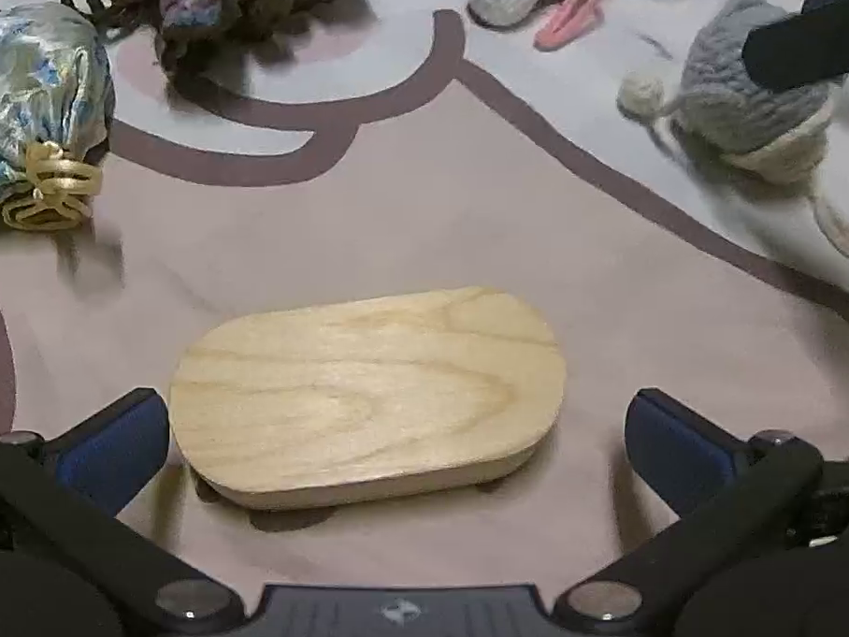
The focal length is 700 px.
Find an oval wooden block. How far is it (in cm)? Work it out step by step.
Position in the image: (418, 392)
Edge pixels: (355, 302), (381, 497)
Apparent size = √((381 − 355)² + (497 − 302)²) = 197 px
Real size ≈ 4.4 cm
Depth = focal length × real size / apparent size = 700 × 4.4 / 197 = 15.6 cm
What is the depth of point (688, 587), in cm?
6.2
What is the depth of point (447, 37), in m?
0.239
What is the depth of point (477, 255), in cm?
19.0
